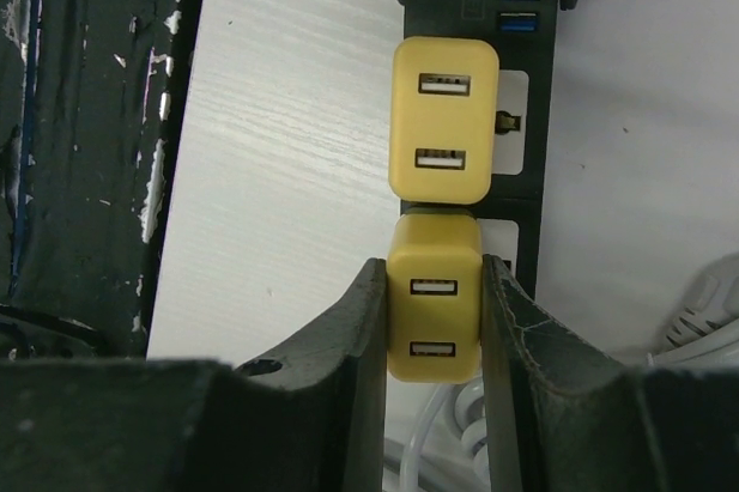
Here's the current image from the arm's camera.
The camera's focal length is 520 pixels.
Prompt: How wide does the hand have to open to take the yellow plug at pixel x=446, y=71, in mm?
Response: 25mm.

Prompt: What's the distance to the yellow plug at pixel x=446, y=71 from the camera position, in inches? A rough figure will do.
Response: 5in.

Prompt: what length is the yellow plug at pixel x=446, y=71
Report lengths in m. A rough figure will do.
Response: 0.04m.

